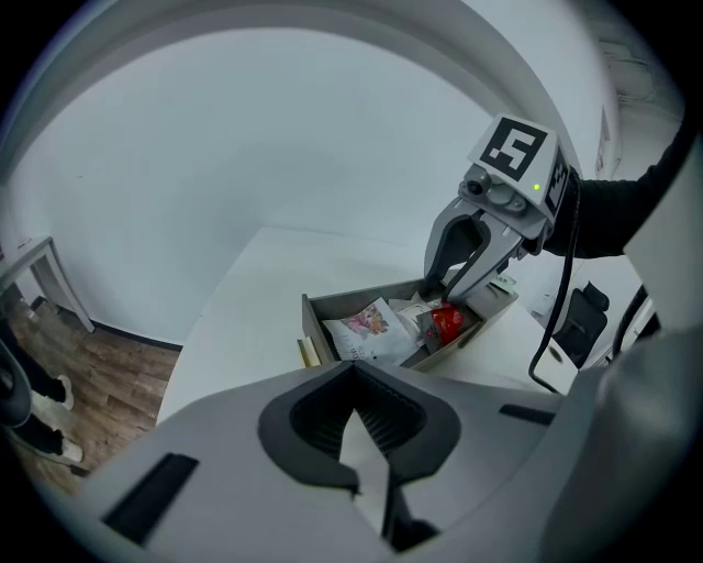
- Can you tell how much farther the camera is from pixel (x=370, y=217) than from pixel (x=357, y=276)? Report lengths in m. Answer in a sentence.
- Pixel (x=370, y=217) is more remote from the camera than pixel (x=357, y=276) by 0.163 m.
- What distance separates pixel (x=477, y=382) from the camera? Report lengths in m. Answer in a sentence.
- The range from the camera to pixel (x=477, y=382) is 0.175 m.
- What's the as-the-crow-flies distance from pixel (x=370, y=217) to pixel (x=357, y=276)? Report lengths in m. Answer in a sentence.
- Going straight from pixel (x=370, y=217) to pixel (x=357, y=276) covers 0.253 m.
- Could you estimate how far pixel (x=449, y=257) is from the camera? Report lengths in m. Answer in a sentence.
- Relative to the camera, pixel (x=449, y=257) sits at a depth of 0.190 m.
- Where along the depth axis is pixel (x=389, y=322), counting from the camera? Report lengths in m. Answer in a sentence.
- The distance from the camera to pixel (x=389, y=322) is 0.214 m.
